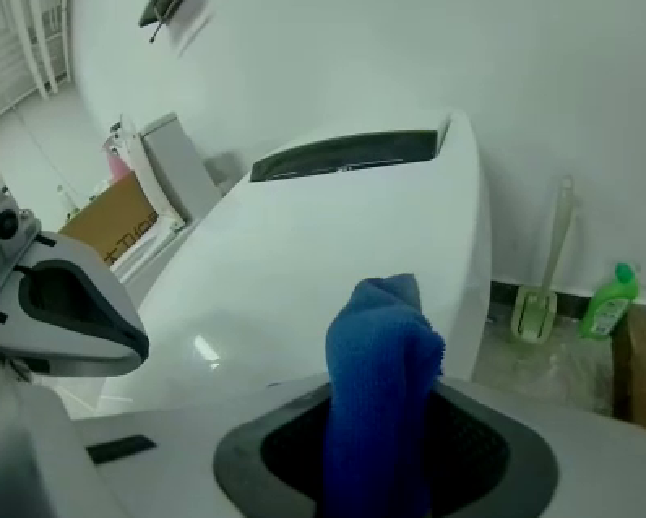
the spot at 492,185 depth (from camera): 37.5cm
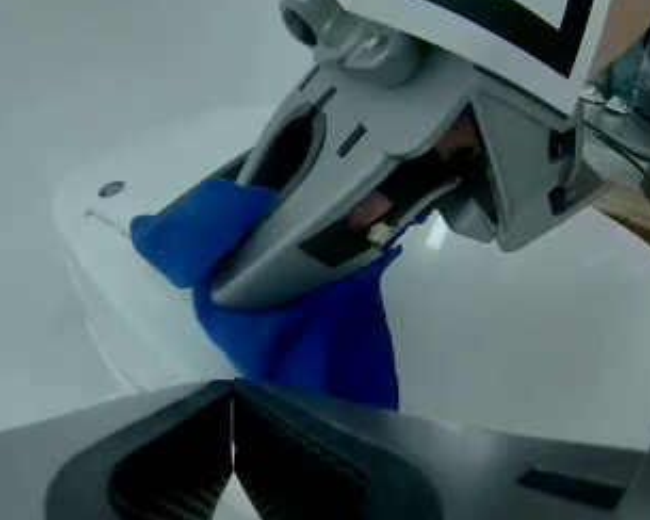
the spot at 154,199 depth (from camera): 19.6cm
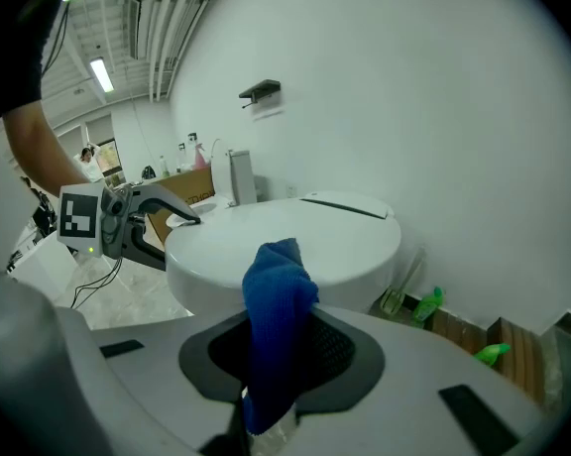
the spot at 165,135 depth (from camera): 297.2cm
